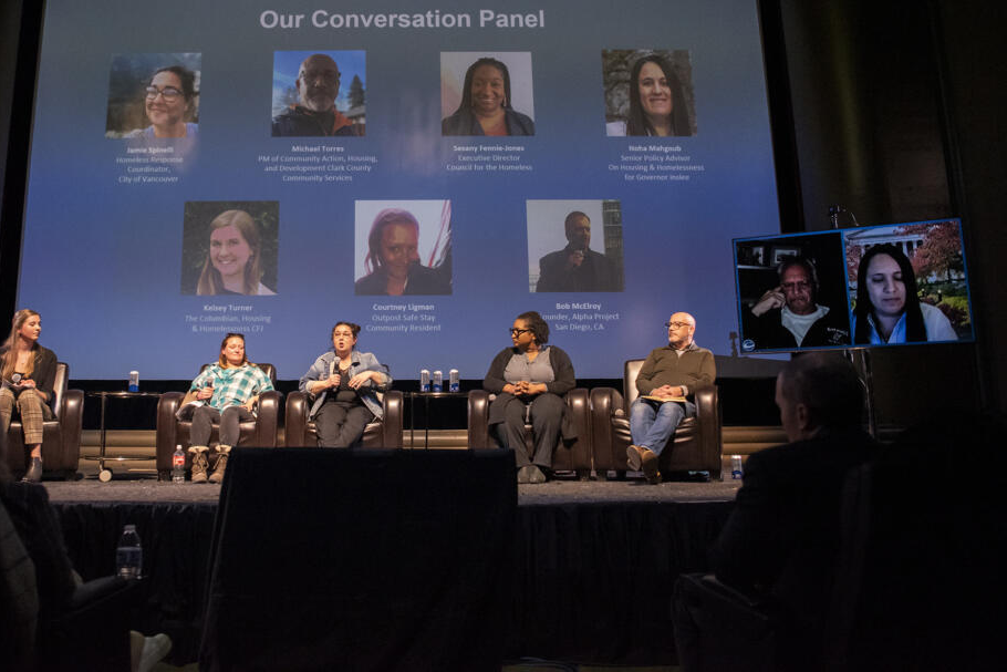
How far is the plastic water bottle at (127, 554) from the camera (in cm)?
245.5
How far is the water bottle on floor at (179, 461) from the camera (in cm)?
477.7
